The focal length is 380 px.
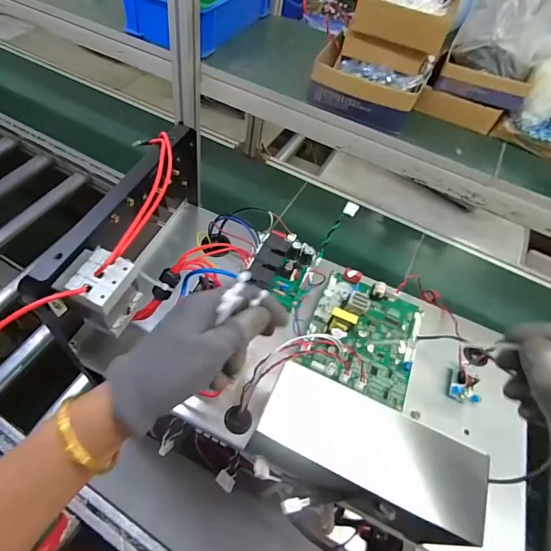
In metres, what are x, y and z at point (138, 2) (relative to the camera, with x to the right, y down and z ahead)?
(-0.260, -0.515, 0.683)

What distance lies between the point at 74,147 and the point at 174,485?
1.05 m

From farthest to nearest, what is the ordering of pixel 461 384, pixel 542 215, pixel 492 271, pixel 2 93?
pixel 2 93
pixel 492 271
pixel 542 215
pixel 461 384

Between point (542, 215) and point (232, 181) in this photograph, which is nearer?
point (542, 215)

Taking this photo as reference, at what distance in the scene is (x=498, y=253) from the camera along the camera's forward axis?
111.6 cm

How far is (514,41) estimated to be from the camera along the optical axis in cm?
60.1

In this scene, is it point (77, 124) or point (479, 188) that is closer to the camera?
point (479, 188)

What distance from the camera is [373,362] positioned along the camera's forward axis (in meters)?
0.46

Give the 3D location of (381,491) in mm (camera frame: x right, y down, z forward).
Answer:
(84, 177, 325)

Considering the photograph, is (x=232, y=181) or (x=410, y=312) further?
(x=232, y=181)

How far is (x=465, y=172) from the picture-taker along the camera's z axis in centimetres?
63.2

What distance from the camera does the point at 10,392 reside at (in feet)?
2.41

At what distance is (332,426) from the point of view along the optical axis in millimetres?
339

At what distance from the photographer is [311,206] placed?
45.56 inches

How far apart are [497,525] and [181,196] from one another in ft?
1.80

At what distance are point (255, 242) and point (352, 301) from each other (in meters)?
0.15

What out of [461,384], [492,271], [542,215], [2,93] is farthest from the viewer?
[2,93]

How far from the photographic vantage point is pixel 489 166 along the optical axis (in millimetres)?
698

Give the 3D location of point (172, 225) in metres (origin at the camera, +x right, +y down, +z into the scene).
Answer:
(-0.161, -0.077, 0.564)

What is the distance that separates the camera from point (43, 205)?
0.98 metres

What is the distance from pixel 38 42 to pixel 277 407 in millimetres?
1811

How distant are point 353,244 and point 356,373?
77.8 centimetres

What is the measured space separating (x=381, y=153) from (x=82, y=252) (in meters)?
0.52
